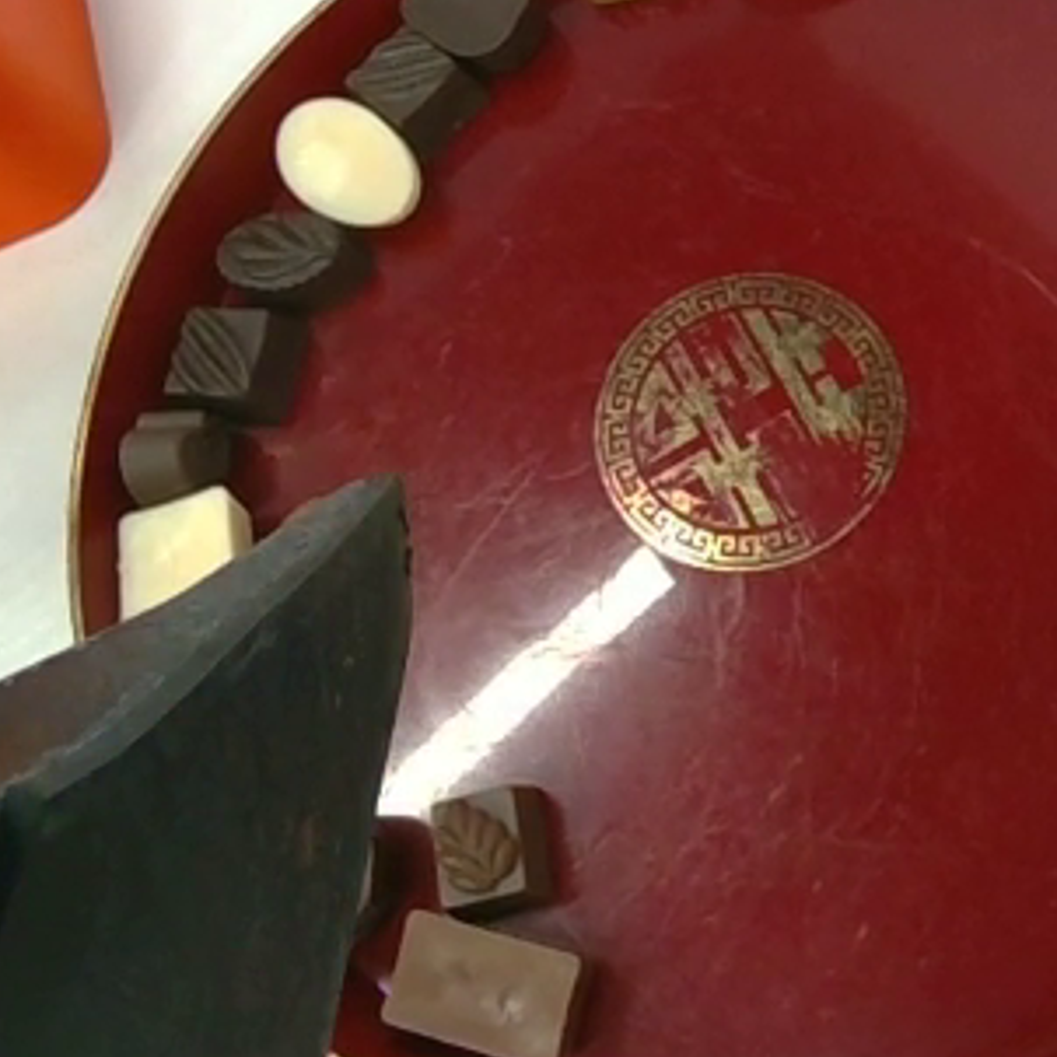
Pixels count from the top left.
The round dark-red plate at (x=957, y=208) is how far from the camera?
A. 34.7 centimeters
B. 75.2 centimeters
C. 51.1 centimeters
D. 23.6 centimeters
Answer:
A. 34.7 centimeters
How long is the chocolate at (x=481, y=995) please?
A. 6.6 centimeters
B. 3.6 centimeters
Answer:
B. 3.6 centimeters
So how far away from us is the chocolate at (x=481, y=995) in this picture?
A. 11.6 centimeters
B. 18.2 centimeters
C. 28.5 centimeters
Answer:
C. 28.5 centimeters
